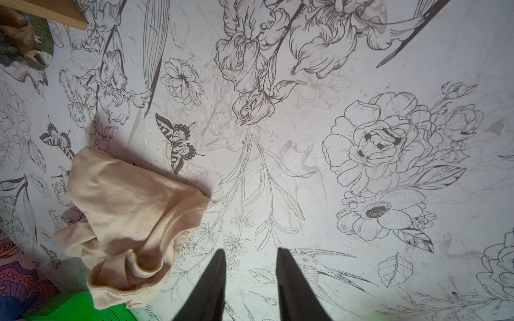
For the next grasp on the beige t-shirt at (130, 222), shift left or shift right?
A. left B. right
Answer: A
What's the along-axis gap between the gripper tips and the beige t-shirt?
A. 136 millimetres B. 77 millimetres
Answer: A
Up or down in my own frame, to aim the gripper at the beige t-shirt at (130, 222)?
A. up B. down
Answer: B
